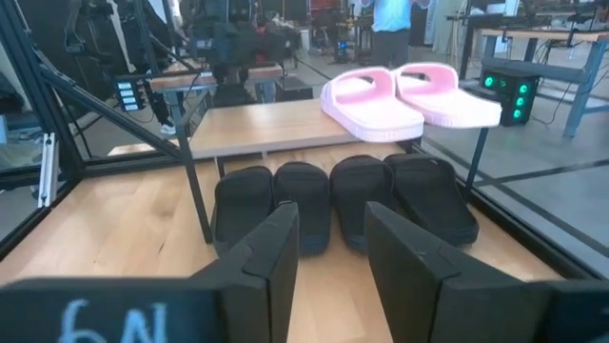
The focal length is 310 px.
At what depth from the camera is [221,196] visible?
1.662 feet

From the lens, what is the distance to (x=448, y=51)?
401.6 cm

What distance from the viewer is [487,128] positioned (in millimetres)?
391

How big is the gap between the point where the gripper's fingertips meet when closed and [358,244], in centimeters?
29.7

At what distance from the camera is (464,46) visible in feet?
12.252

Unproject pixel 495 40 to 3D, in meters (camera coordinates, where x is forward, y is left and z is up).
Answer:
(3.434, -2.152, 1.478)

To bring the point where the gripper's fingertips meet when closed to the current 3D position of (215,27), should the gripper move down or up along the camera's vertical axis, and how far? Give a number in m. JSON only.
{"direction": "up", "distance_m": 0.242}

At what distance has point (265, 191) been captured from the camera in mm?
503

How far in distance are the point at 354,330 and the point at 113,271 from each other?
1.068ft

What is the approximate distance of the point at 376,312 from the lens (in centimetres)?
33.2

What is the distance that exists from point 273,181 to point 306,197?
0.076 metres

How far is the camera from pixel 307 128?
42.8cm

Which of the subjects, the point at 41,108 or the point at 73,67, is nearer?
the point at 41,108

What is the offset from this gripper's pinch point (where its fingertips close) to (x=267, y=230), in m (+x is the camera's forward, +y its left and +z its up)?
(-0.027, 0.020, 0.003)

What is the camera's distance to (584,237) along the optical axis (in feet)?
4.986

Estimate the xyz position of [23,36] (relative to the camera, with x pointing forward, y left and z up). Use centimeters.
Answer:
(56.1, 51.5, 24.8)

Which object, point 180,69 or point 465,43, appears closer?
point 180,69

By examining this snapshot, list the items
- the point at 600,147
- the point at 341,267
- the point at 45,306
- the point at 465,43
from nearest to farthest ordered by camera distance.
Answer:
the point at 45,306, the point at 341,267, the point at 600,147, the point at 465,43

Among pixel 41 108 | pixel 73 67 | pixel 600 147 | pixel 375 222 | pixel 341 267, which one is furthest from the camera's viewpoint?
pixel 600 147

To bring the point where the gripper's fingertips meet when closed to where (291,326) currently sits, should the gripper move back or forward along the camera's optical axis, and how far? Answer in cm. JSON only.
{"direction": "forward", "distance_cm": 21.6}

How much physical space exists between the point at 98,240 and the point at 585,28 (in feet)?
12.053

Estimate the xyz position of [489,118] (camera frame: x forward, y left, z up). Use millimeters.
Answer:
(358, -217, 62)

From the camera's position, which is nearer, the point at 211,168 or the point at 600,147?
the point at 211,168

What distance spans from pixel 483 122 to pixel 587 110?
3200 millimetres

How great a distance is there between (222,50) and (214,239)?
288 mm

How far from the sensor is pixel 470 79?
12.070ft

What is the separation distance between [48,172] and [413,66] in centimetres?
69.1
